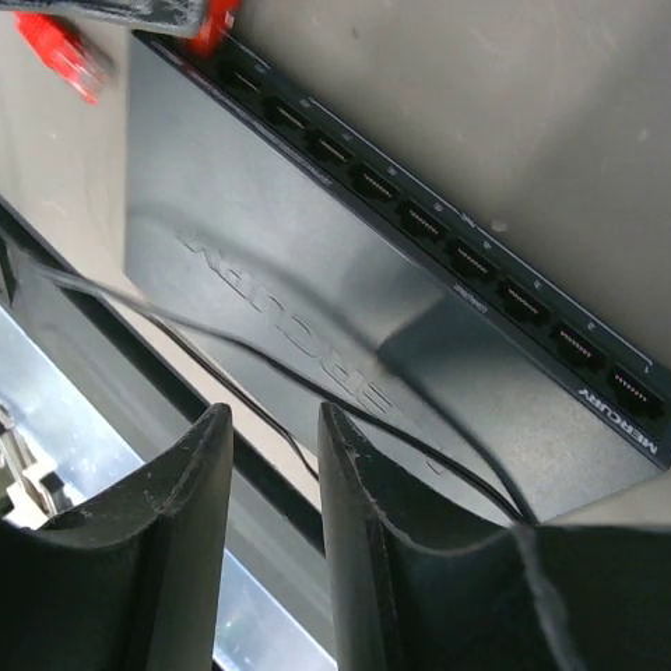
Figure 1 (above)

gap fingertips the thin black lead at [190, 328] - 7 cm
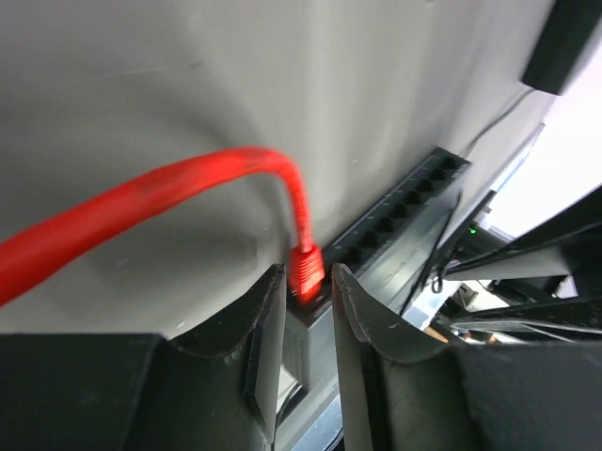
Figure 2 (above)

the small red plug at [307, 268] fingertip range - 1 cm
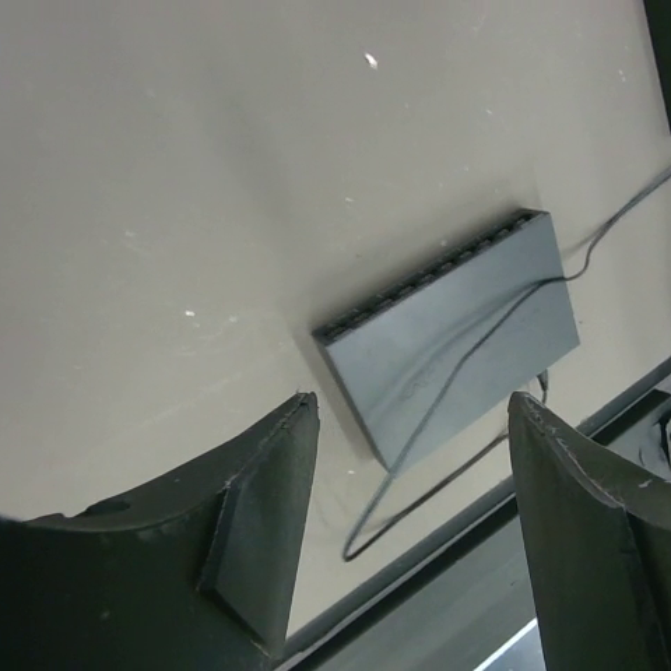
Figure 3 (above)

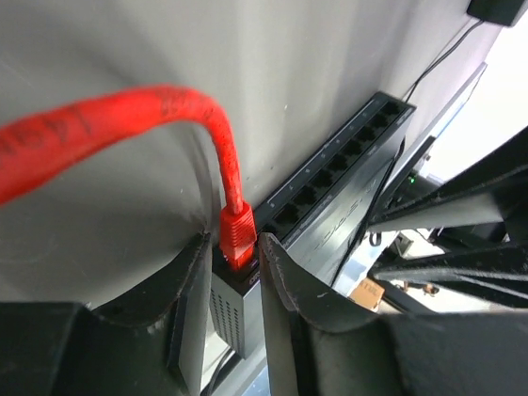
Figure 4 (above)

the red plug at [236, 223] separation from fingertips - 2 cm
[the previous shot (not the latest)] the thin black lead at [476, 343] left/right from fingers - right by 4 cm
